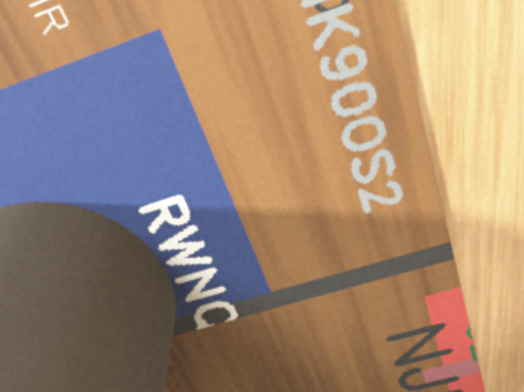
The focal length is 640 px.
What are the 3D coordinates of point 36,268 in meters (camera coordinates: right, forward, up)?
(-0.052, 0.144, -0.017)

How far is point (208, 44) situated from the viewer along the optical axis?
0.151 meters

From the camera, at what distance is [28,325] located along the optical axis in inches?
5.04

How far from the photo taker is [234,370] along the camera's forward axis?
7.92 inches

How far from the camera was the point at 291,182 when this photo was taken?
169mm

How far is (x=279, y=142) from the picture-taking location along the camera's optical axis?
0.163m

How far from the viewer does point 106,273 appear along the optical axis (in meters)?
0.154

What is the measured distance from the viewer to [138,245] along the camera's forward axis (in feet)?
0.568

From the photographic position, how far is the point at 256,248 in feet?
0.587

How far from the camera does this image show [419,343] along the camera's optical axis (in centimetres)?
19.7
